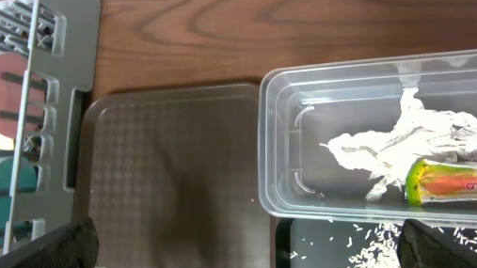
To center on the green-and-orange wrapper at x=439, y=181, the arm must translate right.
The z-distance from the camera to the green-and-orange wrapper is 28.7cm.
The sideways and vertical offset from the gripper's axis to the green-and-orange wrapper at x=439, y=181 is 18.4cm right and 9.0cm down.
